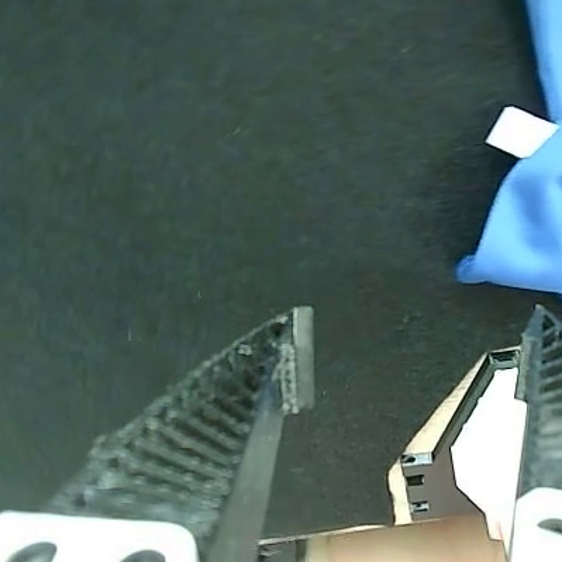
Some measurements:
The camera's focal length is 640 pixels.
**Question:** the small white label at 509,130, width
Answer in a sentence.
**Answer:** It's about 19 mm across.

